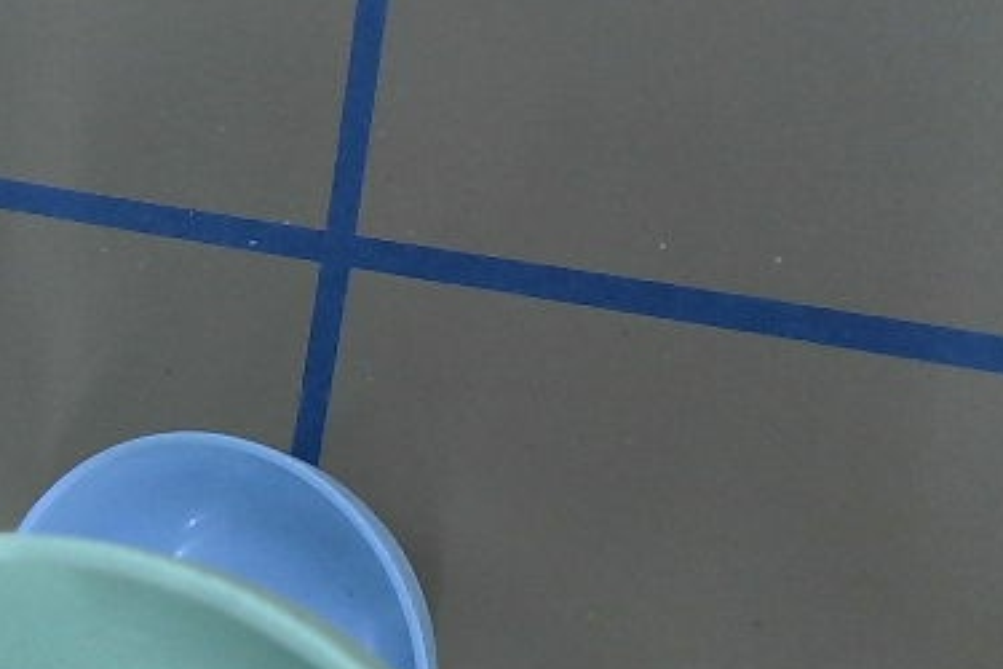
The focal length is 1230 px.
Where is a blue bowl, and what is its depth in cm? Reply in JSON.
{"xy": [231, 507], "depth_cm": 37.2}
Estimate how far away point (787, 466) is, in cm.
34.4
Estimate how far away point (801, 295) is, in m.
0.342
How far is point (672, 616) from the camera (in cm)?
35.4
